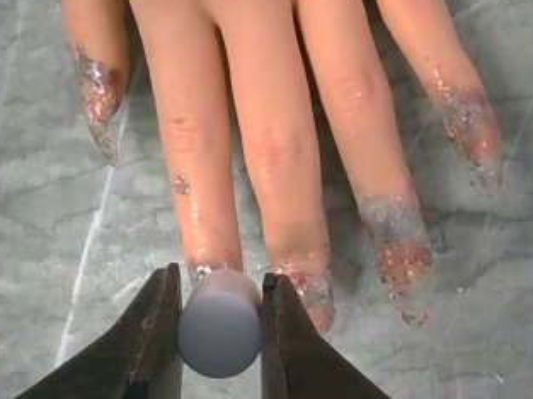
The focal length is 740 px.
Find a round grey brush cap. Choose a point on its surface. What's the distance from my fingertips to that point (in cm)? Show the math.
Where the fingertips would meet: pixel (223, 284), depth ≈ 14.9 cm
Round grey brush cap: pixel (220, 340), depth ≈ 12.8 cm
Ahead = object depth - fingertip depth = 12.8 - 14.9 = -2.1 cm
Right of the fingertips ≈ 0.0 cm
Down from the fingertips ≈ 0.7 cm
Total distance = √(ahead² + right² + down²) = √((-2.1)² + 0.0² + 0.7²) = 2.2 cm
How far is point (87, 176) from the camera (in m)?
0.217
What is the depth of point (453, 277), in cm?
18.8
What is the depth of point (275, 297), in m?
0.125
